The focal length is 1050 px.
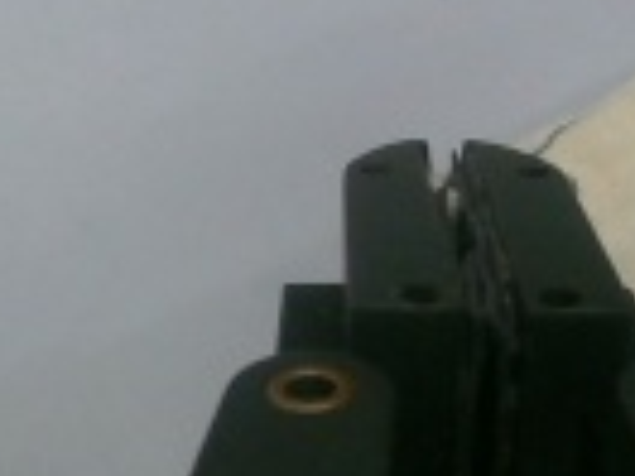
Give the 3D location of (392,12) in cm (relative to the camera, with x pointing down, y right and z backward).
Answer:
(-4.7, 1.6, -21.9)

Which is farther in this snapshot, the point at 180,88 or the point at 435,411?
the point at 180,88

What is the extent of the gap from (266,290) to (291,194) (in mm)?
21

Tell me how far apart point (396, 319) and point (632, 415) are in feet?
0.068

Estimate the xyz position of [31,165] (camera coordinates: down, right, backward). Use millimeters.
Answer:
(-14, -54, -203)

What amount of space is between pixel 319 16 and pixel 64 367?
0.300ft

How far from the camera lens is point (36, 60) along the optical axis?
22.0cm

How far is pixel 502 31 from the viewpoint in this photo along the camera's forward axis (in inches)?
8.38

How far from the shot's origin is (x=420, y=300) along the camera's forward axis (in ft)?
0.290

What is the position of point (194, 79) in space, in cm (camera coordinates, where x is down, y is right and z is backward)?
(-3.2, -2.4, -21.3)

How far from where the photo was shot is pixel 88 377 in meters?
0.176

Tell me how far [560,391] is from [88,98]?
5.92 inches

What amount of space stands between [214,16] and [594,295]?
0.506 ft

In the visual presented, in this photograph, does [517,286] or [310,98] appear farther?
[310,98]

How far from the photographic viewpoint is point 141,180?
7.83 inches

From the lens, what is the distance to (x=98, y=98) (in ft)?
0.697

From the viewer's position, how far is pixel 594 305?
0.272 feet

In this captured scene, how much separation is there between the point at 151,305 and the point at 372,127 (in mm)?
55

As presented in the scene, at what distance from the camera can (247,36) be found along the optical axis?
0.219 m

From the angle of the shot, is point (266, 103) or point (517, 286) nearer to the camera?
point (517, 286)

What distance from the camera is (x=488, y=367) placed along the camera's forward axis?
0.301 ft
